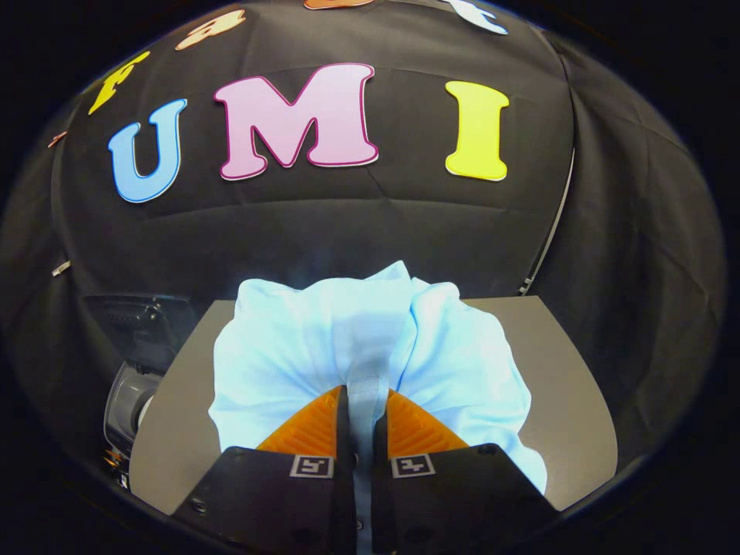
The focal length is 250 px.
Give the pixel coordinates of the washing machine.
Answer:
(131, 385)

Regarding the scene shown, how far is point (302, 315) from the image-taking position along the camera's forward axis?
17.5 centimetres

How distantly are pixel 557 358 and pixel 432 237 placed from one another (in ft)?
1.488

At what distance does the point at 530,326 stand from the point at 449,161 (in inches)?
17.29

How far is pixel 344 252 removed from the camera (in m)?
0.598

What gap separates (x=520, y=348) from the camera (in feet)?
0.635

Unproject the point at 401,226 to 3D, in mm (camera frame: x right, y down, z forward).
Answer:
(72, -135, 567)

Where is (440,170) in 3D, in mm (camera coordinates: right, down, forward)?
(155, -270, 495)

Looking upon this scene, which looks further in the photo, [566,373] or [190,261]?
[190,261]

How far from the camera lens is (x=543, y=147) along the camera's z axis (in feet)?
1.452

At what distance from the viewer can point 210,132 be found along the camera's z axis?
0.398m

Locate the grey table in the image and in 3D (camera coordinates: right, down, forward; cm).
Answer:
(559, 370), at (17.5, 9.5, 16.8)

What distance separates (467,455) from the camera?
6.2cm

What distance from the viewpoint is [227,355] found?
0.488 ft

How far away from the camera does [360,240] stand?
1.913ft

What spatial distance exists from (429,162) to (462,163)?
7.6 cm

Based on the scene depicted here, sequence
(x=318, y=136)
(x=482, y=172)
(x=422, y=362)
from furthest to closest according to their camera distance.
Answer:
(x=482, y=172) → (x=318, y=136) → (x=422, y=362)

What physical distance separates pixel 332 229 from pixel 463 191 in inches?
12.55

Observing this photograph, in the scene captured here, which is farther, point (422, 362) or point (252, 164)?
point (252, 164)
